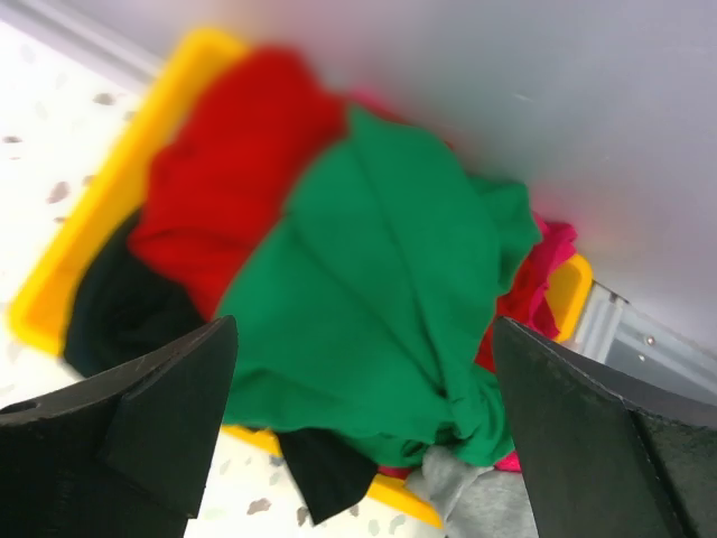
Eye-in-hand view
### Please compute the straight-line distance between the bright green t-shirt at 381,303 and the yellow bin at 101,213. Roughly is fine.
0.20 m

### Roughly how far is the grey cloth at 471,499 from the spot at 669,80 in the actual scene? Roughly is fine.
0.27 m

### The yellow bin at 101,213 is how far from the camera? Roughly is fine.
0.28 m

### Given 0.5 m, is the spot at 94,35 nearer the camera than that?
yes

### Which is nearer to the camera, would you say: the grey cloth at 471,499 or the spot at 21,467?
the spot at 21,467

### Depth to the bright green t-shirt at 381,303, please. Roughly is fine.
0.21 m

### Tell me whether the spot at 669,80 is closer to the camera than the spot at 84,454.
no

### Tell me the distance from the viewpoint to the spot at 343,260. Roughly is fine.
0.21 m

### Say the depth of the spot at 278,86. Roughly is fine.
0.29 m

